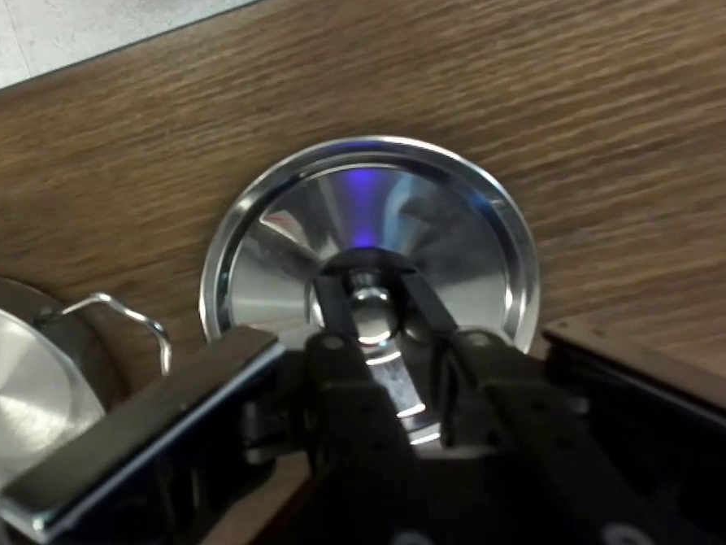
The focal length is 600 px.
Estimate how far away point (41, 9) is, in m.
0.837
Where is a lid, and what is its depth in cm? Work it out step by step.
Pixel: (387, 194)
Edges: (213, 239), (534, 245)
Size in pixels = √((534 − 213)² + (245 − 239)²) = 321 px
True size ≈ 9.3 cm
Distance = focal length × true size / size in pixels = 600 × 9.3 / 321 = 17.4 cm
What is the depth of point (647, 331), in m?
0.181
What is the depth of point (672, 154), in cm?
16.5
